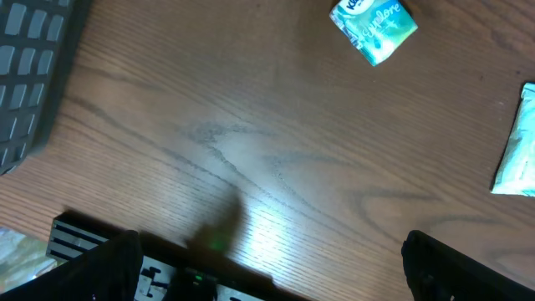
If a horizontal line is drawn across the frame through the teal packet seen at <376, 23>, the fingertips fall below it.
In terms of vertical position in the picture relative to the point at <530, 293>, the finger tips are further up.
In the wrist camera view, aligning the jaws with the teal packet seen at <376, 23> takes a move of 10.7 cm to the right and 6.8 cm up.
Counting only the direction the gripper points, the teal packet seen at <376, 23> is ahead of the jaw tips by 22.6 cm.
